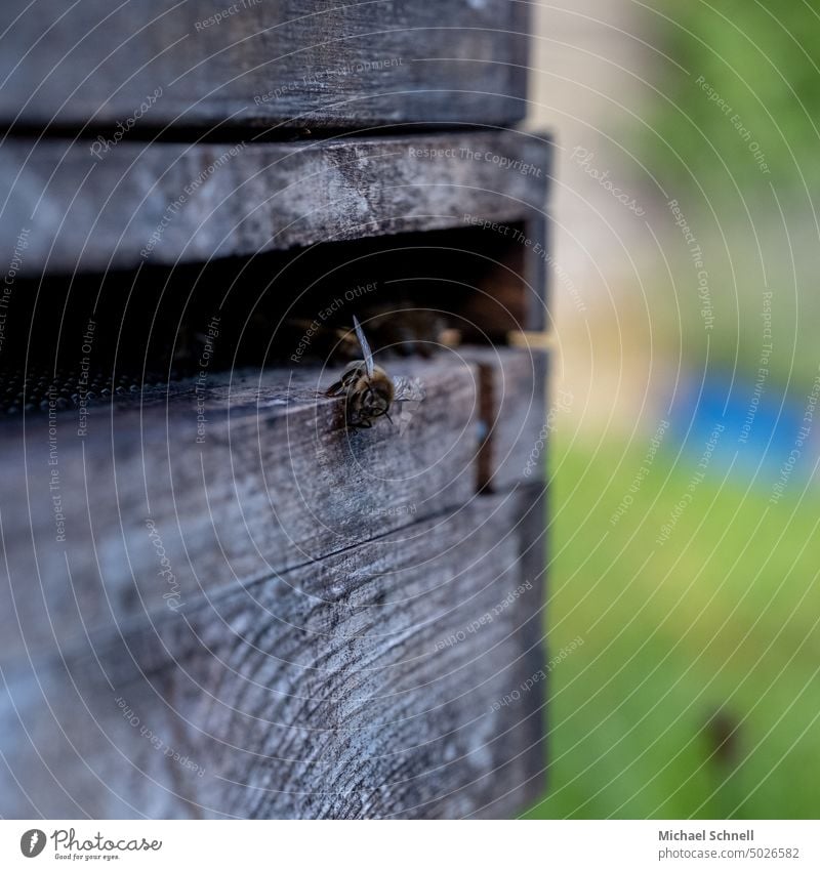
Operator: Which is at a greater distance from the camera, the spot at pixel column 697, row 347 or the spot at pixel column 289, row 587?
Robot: spot at pixel column 697, row 347
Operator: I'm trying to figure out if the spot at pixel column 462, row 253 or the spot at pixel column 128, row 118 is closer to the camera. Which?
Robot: spot at pixel column 128, row 118
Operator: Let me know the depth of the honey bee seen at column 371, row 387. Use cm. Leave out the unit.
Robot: 18
